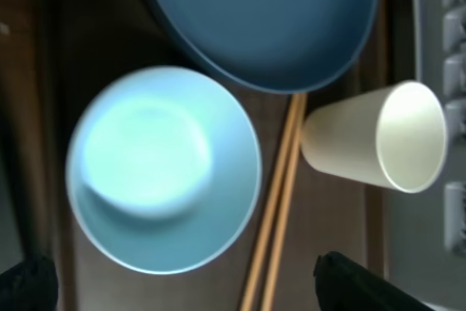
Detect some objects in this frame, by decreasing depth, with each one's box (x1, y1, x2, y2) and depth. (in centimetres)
- white cup: [302, 81, 448, 193]; 26.6 cm
- light blue bowl: [65, 66, 261, 274]; 24.3 cm

